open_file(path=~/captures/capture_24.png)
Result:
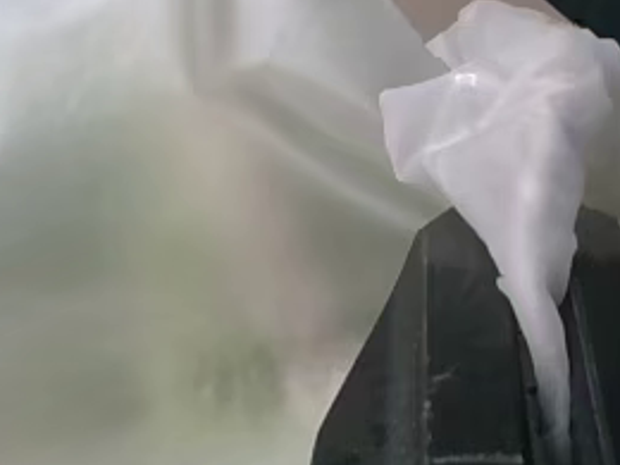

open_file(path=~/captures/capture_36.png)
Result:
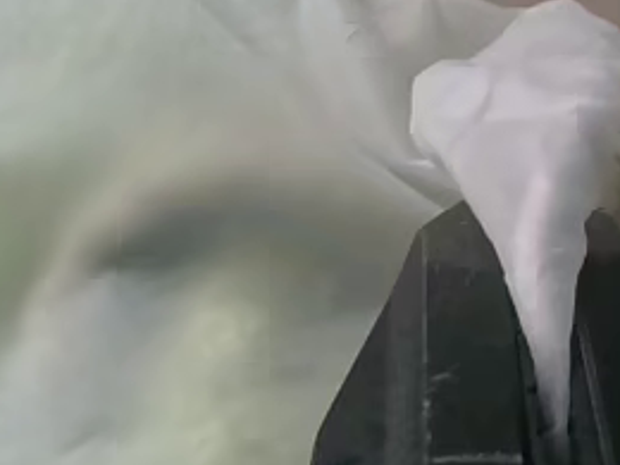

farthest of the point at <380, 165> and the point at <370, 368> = point at <380, 165>
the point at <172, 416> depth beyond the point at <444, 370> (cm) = 2
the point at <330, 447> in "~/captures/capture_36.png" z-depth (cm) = 6
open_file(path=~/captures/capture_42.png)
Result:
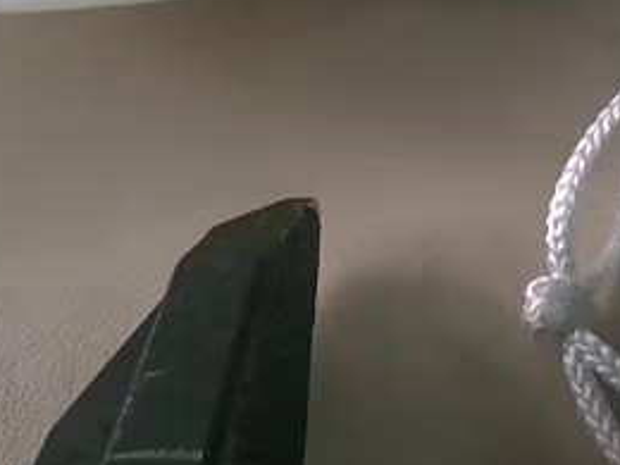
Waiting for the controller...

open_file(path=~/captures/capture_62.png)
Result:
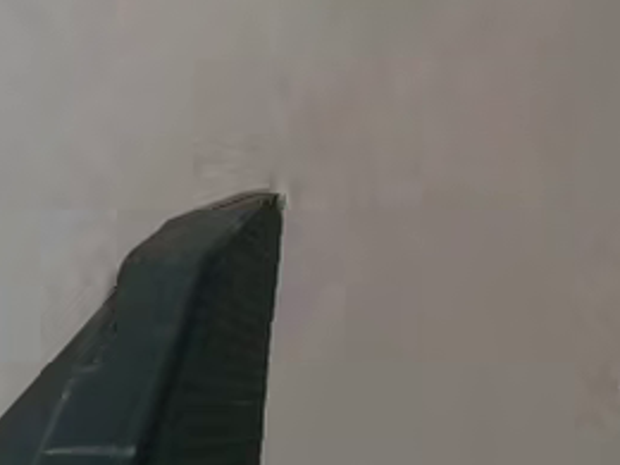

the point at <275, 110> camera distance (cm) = 20
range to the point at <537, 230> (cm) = 17
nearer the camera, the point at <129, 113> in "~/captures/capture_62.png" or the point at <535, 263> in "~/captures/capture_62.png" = point at <535, 263> in "~/captures/capture_62.png"
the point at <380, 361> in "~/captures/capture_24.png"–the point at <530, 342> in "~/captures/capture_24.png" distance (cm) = 1
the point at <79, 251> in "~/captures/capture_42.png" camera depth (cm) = 11
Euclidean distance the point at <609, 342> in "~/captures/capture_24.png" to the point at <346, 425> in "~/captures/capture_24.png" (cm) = 2
